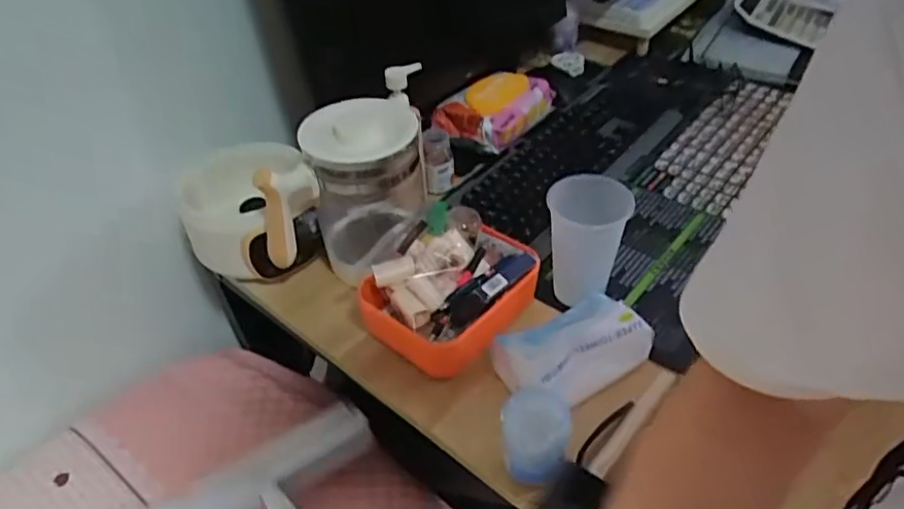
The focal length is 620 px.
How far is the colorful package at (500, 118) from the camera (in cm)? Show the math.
Endpoints: (453, 140), (544, 79)
Actual size ≈ 16.4 cm
Size in pixels = √((544 − 453)² + (140 − 79)²) = 110 px
Distance from the camera = focal length × actual size / size in pixels = 620 × 16.4 / 110 = 92.4 cm
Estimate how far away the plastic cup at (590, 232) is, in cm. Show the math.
Endpoints: (575, 174), (575, 305)
Actual size ≈ 14.4 cm
Size in pixels = 305 − 174 = 131 px
Distance from the camera = focal length × actual size / size in pixels = 620 × 14.4 / 131 = 68.2 cm
